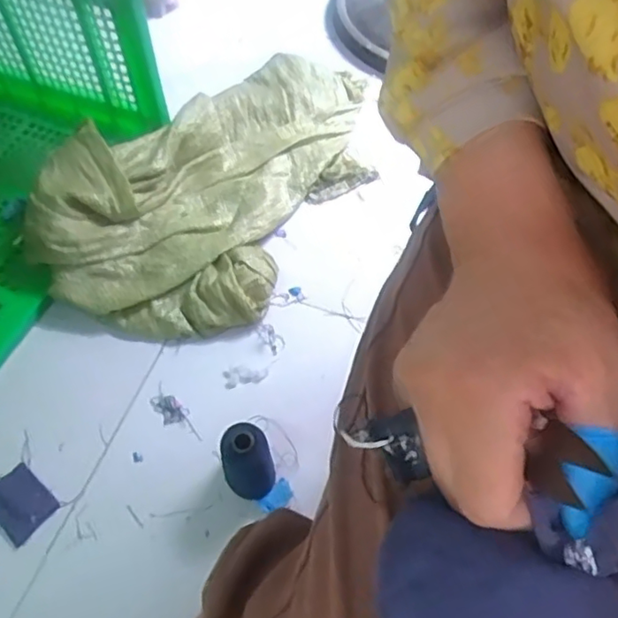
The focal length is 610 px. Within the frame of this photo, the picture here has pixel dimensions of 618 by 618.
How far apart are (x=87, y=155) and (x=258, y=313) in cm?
33.8

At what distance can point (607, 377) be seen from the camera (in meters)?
0.206

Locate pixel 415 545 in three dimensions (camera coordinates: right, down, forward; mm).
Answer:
(37, 82, 211)

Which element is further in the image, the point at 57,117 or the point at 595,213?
the point at 57,117

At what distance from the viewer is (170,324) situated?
0.840 metres

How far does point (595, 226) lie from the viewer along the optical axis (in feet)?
0.884

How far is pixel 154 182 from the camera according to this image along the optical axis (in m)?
0.948

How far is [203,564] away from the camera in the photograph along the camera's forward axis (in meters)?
0.675

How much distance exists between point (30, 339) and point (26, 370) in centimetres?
4.7

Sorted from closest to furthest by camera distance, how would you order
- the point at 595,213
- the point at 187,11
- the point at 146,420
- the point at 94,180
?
the point at 595,213 < the point at 146,420 < the point at 94,180 < the point at 187,11

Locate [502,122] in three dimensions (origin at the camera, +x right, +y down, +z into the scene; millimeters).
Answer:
(84, -81, 262)

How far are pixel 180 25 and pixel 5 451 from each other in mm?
932

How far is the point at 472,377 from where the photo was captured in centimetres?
20.3

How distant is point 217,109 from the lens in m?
1.018

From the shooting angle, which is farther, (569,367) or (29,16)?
(29,16)

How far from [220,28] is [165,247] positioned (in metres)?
0.656

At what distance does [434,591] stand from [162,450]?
60.5cm

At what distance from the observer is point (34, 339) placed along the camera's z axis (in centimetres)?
84.1

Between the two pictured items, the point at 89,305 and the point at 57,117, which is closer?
the point at 89,305

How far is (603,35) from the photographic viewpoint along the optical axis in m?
0.172

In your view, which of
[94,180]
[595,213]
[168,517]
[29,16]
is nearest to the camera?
[595,213]

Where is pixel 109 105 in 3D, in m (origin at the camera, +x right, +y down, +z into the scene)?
(-0.334, -0.340, 1.017)

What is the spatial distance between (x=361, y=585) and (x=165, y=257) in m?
0.688
